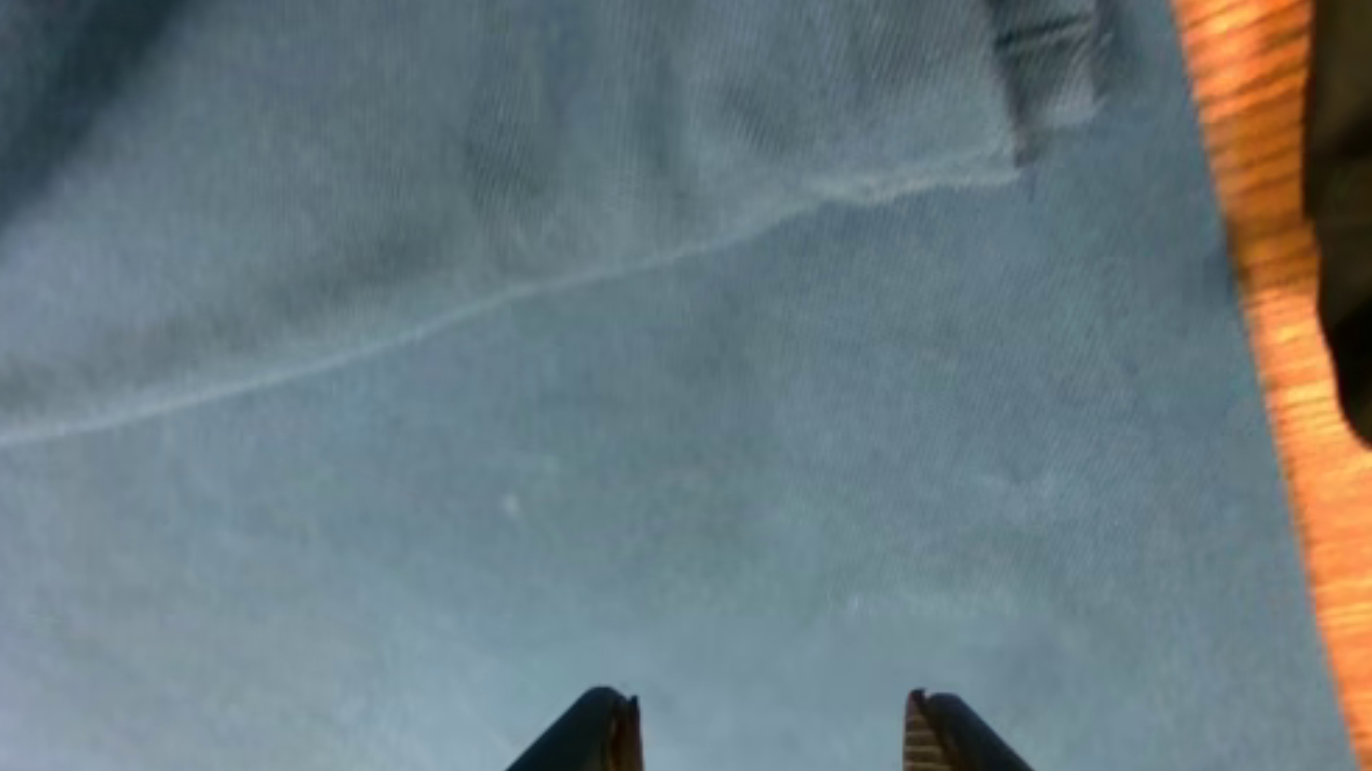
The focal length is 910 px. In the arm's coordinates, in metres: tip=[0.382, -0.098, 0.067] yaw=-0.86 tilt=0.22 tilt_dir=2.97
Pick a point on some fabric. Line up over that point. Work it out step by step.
Fabric: pixel (384, 453)
Spot straight below the gripper: (849, 363)
Gap right in the picture ≈ -0.100 m
Gap up in the picture ≈ -0.034 m
Picture right, in the arm's axes = (cos(yaw), sin(yaw)) = (cos(-0.86), sin(-0.86)) = (0.652, -0.758)
Picture up, in the arm's axes = (-sin(yaw), cos(yaw)) = (0.758, 0.652)
Move = gap right * picture right + gap up * picture up = -0.100 * (0.652, -0.758) + (-0.034) * (0.758, 0.652) = (-0.091, 0.054) m
Goal = tip + move = (0.382, -0.098) + (-0.091, 0.054) = (0.291, -0.044) m
Length of the move = sqrt((-0.091)^2 + 0.054^2) = 0.106 m
Lined up already (within 0.02 m)? 0.106 >= 0.02, so no
